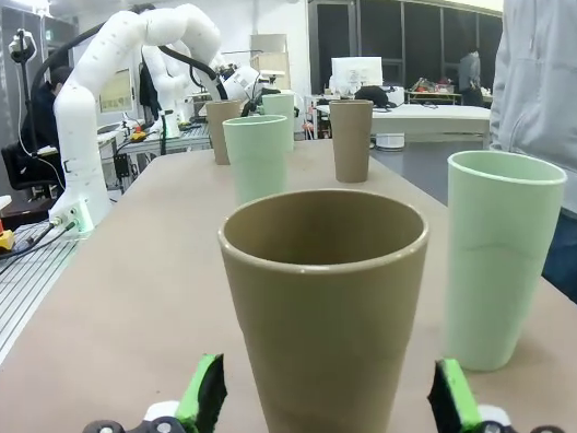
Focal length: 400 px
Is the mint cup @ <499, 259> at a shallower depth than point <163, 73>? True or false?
True
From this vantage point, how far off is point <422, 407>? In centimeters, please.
Roughly 24.7cm
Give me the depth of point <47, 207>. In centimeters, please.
Roughly 214.7cm
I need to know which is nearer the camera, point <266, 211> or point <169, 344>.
Point <266, 211>
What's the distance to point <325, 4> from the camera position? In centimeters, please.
Roughly 559.2cm
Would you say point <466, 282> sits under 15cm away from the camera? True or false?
False
